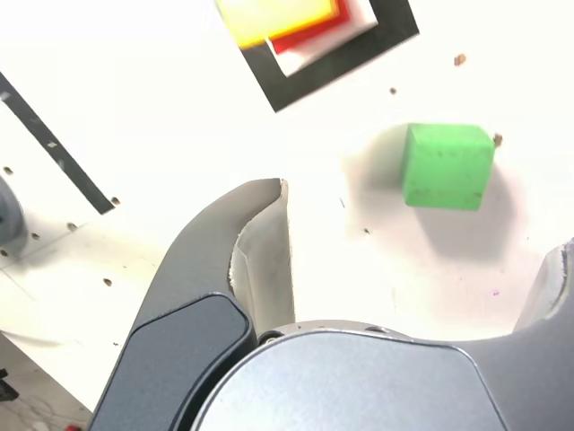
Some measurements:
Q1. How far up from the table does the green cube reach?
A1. about 4.0 centimeters

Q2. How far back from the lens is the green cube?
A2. about 19.0 centimeters

